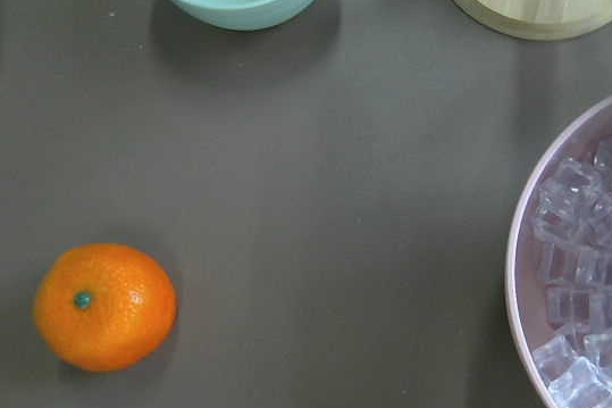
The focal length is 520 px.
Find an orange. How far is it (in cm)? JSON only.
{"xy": [106, 308], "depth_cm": 28.1}
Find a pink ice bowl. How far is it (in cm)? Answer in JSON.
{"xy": [590, 319], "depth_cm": 28.3}
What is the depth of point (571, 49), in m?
0.36
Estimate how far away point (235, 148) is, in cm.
35.6
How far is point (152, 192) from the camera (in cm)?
35.2
